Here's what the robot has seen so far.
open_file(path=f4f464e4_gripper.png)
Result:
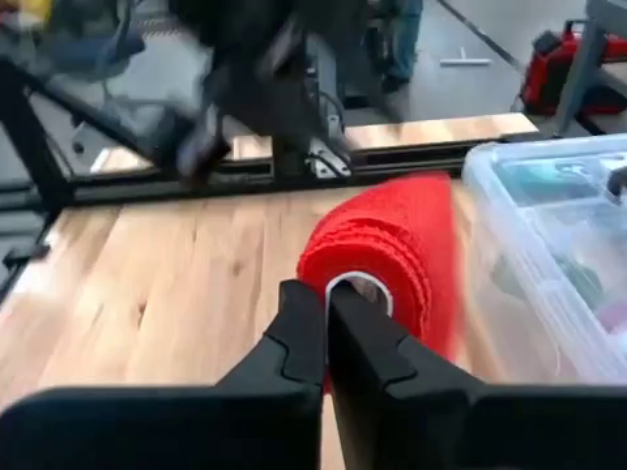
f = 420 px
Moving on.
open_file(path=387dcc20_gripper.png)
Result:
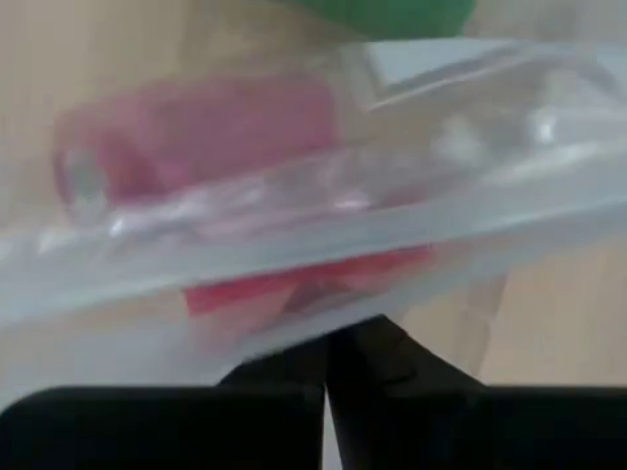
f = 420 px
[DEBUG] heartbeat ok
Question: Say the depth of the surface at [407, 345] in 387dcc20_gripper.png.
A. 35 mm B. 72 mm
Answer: B

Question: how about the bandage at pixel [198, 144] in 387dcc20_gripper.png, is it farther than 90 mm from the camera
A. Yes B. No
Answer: A

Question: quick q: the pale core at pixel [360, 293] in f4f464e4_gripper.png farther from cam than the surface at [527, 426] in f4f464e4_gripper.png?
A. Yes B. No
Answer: A

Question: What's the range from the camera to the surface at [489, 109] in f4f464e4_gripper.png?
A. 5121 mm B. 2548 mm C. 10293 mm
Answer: B

